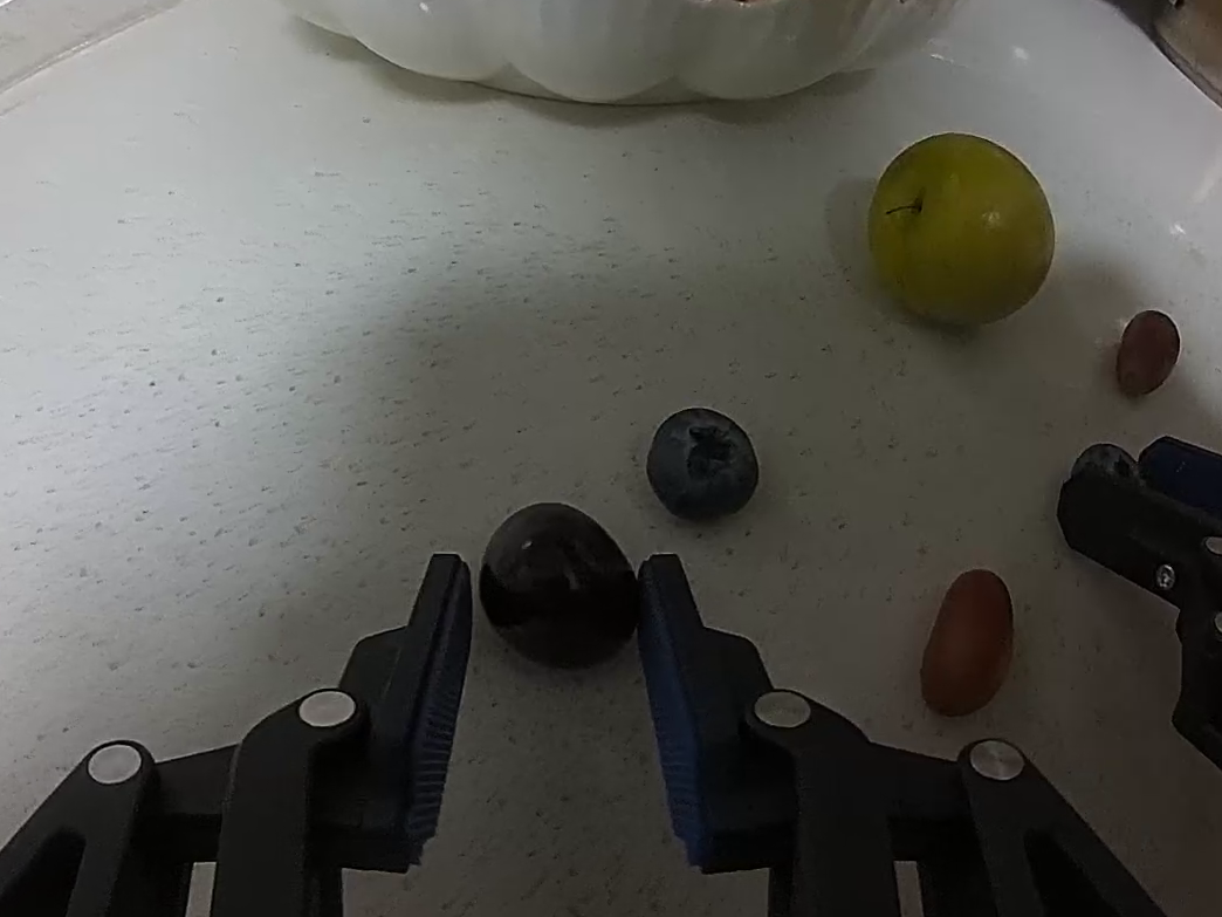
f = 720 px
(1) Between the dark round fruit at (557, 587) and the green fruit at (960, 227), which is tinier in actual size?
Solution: The dark round fruit
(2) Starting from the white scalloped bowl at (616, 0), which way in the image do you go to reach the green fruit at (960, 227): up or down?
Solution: Down
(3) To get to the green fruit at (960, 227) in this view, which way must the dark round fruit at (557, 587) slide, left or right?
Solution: Right
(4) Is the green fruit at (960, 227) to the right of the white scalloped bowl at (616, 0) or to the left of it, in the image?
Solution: Right
